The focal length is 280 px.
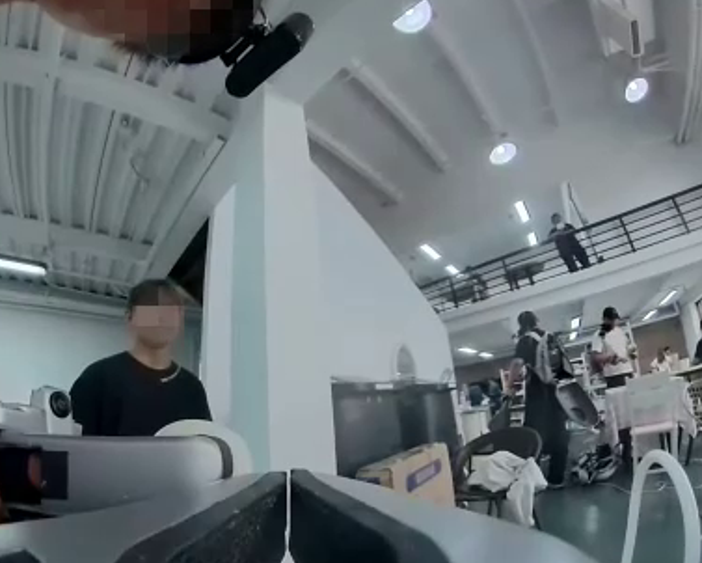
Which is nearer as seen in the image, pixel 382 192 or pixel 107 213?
pixel 107 213

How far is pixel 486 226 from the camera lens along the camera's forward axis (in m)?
6.774

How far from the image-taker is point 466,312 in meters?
5.901

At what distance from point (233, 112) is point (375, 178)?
15.750 feet

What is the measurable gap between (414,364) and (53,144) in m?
3.804

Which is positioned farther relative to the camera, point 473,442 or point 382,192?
point 382,192

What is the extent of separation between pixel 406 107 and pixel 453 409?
5.306m

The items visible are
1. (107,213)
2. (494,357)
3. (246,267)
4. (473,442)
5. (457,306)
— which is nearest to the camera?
(246,267)

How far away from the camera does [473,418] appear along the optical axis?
9.836 ft

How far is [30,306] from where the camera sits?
2070 mm

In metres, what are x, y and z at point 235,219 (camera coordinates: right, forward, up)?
(-0.417, 0.988, 0.243)

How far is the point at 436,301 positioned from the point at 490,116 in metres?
3.936

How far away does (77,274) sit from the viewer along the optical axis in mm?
2311

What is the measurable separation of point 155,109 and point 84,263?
232.7 cm

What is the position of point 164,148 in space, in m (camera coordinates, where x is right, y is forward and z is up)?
(-1.183, 1.578, 0.952)

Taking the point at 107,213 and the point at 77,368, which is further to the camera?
the point at 77,368

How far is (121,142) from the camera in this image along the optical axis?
1413mm

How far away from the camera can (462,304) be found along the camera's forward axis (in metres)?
6.265

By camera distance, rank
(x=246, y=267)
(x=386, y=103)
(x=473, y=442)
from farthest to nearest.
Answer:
(x=386, y=103) > (x=473, y=442) > (x=246, y=267)

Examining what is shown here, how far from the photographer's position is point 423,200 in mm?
6839

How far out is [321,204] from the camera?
276.9 cm

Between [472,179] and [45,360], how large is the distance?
27.622 feet

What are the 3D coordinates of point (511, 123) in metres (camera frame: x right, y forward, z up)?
(3.205, 5.198, 3.103)
